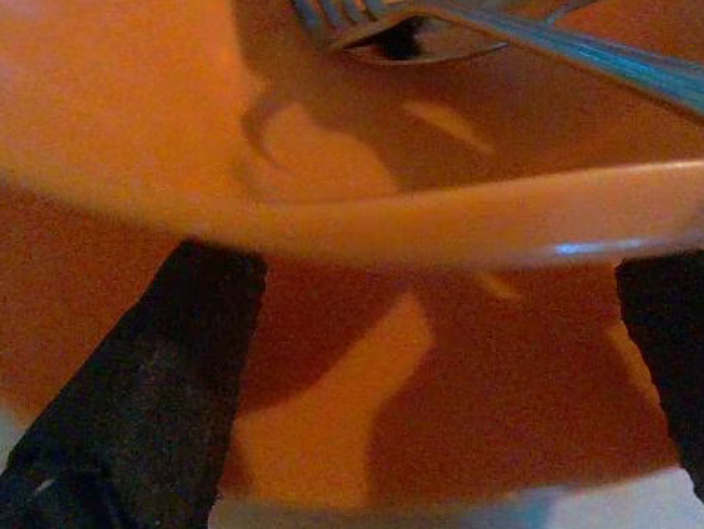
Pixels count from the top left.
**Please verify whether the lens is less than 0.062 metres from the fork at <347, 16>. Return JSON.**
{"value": false}

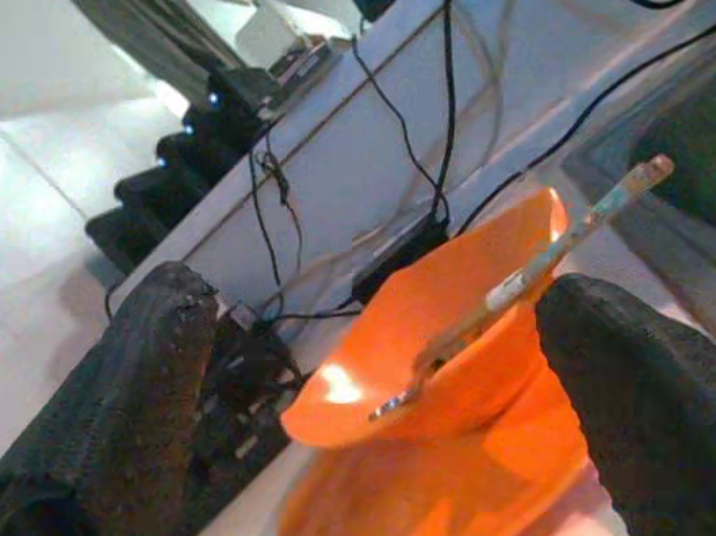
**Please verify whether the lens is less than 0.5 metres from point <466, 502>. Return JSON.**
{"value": true}

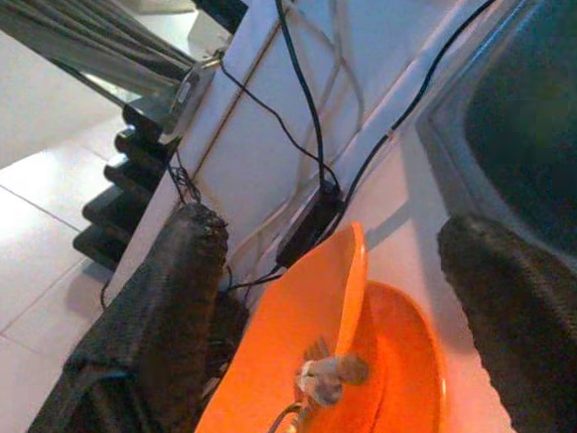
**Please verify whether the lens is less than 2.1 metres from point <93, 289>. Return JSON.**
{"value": true}

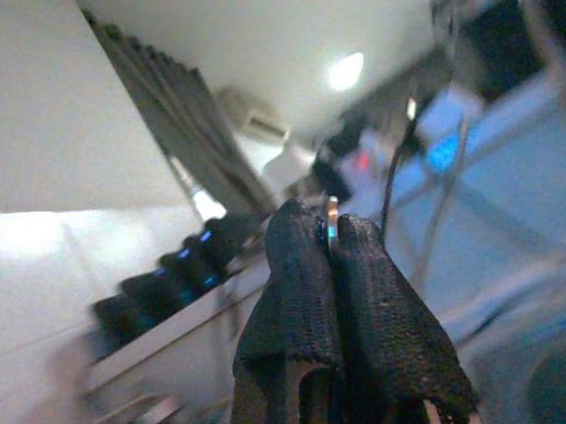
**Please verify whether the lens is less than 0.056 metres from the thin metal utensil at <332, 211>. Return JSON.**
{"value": false}

